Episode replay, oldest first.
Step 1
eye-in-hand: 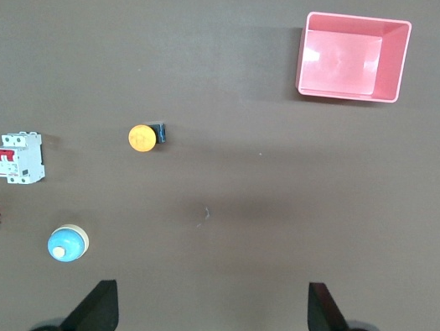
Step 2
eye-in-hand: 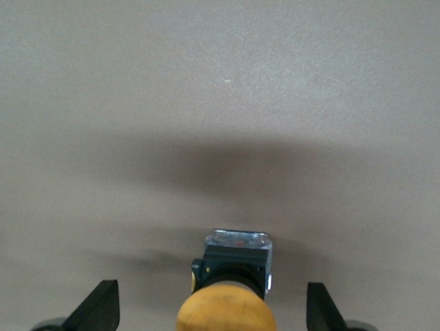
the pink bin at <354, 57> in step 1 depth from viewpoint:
50.9 cm
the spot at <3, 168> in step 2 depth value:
20.6 cm
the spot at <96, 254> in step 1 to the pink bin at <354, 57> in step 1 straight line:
56.2 cm
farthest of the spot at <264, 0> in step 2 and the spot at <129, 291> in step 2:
the spot at <129, 291> in step 2
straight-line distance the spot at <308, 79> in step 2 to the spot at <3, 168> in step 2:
19.1 cm
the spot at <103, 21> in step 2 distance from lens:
18.6 cm
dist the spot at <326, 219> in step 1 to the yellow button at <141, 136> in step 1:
34.7 cm
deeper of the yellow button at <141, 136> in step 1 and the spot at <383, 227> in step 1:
the spot at <383, 227> in step 1
